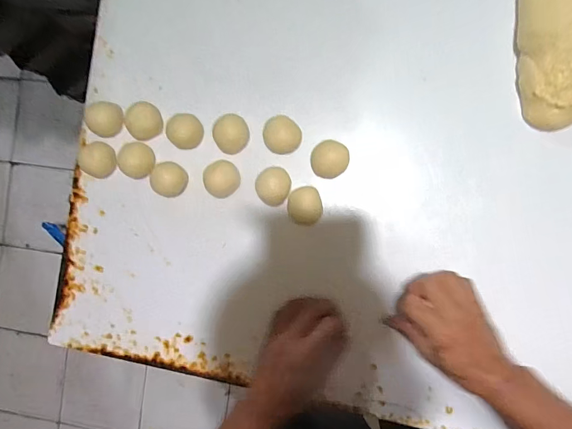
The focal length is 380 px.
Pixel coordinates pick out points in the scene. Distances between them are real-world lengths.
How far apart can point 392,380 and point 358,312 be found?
3.62 inches

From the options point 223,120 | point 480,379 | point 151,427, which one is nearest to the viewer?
point 480,379

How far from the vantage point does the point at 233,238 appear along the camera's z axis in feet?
1.628

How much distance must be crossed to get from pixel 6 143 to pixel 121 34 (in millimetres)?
1122

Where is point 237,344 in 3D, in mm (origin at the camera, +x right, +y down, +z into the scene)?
(-63, 168, 499)

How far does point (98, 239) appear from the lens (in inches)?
20.03

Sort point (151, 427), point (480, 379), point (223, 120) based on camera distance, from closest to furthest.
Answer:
point (480, 379) → point (223, 120) → point (151, 427)

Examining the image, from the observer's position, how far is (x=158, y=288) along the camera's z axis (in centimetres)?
50.3

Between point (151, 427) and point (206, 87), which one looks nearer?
point (206, 87)

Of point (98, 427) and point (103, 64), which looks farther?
point (98, 427)

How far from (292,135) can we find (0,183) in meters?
1.328

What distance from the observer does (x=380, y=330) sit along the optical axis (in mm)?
473

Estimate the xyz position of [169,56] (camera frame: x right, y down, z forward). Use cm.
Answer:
(-15.2, -20.5, 49.8)

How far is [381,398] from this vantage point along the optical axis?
0.471m

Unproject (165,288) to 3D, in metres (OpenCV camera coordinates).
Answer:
(-0.157, 0.097, 0.502)

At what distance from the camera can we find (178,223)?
1.630ft

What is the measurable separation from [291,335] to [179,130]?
0.280 m

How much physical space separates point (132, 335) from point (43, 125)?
1.233 m

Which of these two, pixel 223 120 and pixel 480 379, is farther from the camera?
pixel 223 120

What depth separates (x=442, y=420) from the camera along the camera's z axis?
0.465 metres

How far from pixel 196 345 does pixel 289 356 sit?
0.136 metres

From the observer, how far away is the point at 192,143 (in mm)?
480

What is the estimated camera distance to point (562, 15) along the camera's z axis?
0.401m
